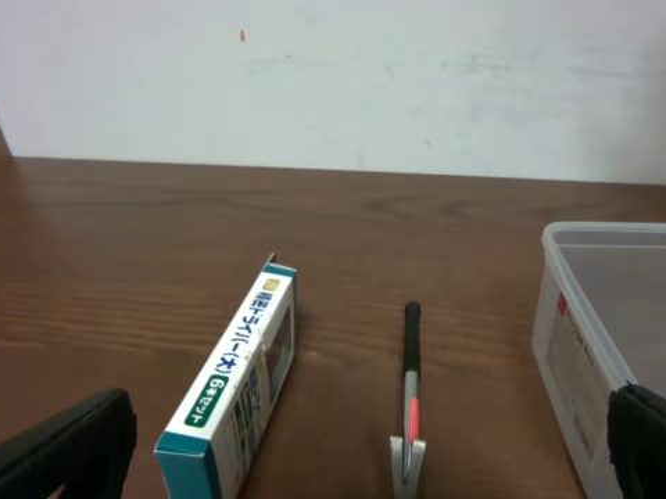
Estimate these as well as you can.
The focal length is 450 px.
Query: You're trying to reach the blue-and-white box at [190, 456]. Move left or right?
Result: That's left.
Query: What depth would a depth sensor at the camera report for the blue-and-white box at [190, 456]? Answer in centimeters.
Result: Around 8.6 cm.
